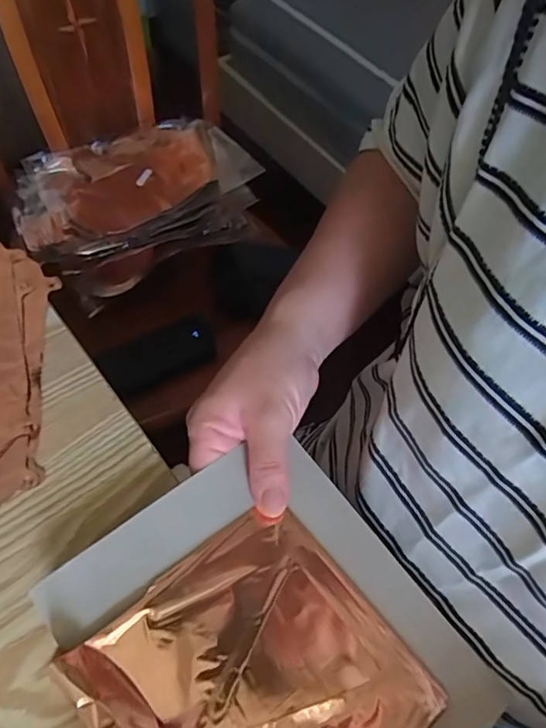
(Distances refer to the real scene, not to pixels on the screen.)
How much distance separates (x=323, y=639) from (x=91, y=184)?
2.413 ft

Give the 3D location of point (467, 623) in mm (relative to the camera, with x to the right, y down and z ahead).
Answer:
(106, 142, 286)

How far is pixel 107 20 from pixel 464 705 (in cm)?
92.6

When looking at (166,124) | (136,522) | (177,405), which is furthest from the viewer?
(166,124)

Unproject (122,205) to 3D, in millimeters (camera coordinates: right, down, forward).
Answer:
(-217, -229, 777)

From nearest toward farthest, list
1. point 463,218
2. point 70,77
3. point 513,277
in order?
1. point 513,277
2. point 463,218
3. point 70,77

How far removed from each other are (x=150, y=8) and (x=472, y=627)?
2.262 metres

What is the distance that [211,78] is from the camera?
36.22 inches

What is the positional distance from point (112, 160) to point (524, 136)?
737 mm

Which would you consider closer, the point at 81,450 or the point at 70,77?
the point at 81,450

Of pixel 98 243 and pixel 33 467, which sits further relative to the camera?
pixel 98 243

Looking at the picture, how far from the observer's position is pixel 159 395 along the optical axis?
71.2 centimetres

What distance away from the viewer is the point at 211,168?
0.801 metres

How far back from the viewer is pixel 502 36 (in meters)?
0.229

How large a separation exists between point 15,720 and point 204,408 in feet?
0.579

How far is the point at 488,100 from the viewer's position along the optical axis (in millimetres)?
240

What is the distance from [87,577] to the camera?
0.888 ft

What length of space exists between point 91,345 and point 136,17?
482 millimetres

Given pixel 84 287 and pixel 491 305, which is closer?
pixel 491 305

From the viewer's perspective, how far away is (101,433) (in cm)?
33.5

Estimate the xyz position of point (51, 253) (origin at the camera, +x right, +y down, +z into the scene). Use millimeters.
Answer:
(-293, -146, 712)

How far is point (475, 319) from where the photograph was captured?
0.239 m

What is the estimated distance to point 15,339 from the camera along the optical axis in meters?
0.375
